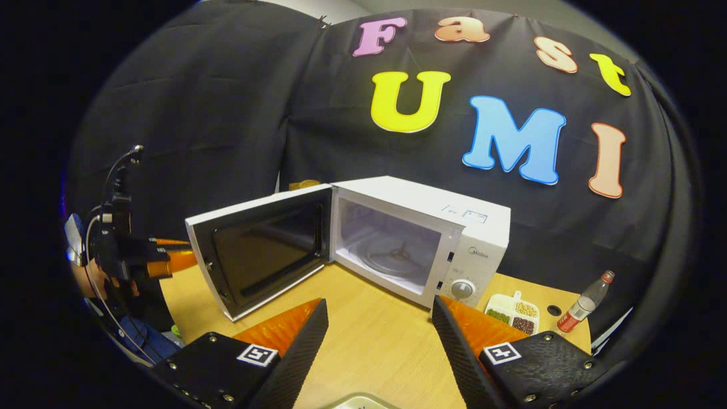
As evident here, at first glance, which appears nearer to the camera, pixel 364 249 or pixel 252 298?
pixel 252 298

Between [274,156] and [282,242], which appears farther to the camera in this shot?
[274,156]

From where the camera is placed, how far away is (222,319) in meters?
0.298

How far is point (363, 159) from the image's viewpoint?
0.912 meters

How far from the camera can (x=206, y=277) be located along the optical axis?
0.846ft

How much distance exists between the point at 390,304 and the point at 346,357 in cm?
18.8

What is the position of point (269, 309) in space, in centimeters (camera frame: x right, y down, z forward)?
(-20.3, 24.5, 36.5)

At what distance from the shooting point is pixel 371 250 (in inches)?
22.87

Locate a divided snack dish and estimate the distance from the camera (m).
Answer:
(512, 308), 0.386 m

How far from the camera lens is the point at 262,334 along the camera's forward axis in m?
0.086

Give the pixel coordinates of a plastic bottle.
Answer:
[585,297]

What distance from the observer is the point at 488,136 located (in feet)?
1.962

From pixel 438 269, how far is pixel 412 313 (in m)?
0.139

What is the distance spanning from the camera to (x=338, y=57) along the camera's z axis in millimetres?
868

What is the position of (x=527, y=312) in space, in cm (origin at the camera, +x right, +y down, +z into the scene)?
(41.6, 31.5, 35.7)

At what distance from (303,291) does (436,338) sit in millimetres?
318

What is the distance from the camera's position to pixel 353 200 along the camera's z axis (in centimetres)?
48.8

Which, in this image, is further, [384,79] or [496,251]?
[384,79]

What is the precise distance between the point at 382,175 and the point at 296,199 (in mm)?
521

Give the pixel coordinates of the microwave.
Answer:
(418,234)
